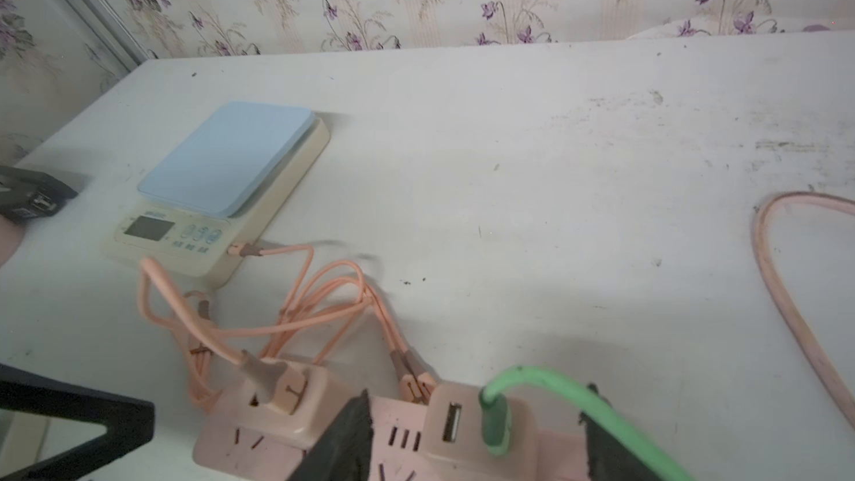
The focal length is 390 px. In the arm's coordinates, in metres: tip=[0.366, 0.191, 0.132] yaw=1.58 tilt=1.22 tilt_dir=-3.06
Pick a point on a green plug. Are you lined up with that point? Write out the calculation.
Green plug: pixel (497, 422)
Where the gripper would land if lowered vertically: (505, 470)
Error right in the picture ≈ 0.001 m
Error up in the picture ≈ 0.008 m
Picture right, in the arm's axes = (cos(yaw), sin(yaw)) = (cos(1.58), sin(1.58)) = (-0.009, 1.000)
Picture up, in the arm's axes = (-sin(yaw), cos(yaw)) = (-1.000, -0.009)
Move = error right × picture right + error up × picture up = 0.001 × (-0.009, 1.000) + 0.008 × (-1.000, -0.009) = (-0.008, 0.001) m
Target = tip + move = (0.366, 0.191) + (-0.008, 0.001) = (0.358, 0.192) m
Length of the move = √((-0.008)² + 0.001²) = 0.008 m
Lined up (within 0.02 m)? 0.008 < 0.02, so yes
